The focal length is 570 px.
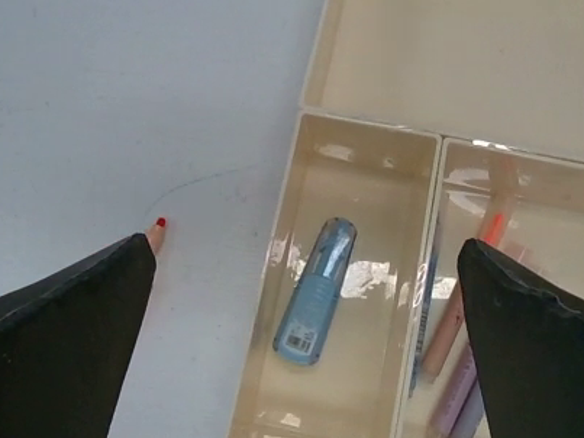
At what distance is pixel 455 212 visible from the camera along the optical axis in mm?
341

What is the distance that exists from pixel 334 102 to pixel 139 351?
193 mm

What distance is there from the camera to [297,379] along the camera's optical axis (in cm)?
32.8

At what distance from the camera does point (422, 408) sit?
319 millimetres

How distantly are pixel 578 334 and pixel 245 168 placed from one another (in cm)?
28.9

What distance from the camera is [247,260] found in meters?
0.347

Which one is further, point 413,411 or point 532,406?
point 413,411

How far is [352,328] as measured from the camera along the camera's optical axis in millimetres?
332

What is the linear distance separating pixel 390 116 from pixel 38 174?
8.93 inches

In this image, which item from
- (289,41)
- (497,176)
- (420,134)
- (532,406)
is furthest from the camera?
(289,41)

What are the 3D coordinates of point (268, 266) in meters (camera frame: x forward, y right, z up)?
(0.283, -0.011, -0.023)

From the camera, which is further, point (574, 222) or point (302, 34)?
point (302, 34)

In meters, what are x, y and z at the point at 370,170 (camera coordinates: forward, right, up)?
(0.346, 0.048, 0.030)

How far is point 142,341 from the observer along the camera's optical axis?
13.37 inches

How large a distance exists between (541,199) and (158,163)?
0.778 feet

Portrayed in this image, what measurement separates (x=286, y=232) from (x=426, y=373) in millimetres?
112

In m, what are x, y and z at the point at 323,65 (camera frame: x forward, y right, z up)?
(0.343, 0.020, 0.094)

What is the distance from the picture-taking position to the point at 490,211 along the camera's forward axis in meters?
0.339

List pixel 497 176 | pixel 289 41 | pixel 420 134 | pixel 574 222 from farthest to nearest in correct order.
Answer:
pixel 289 41 → pixel 574 222 → pixel 497 176 → pixel 420 134

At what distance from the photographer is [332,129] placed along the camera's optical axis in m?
0.300

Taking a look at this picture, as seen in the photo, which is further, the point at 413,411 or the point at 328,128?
the point at 413,411

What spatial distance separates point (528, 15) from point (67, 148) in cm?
31.8

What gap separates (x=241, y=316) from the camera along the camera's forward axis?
0.339 meters
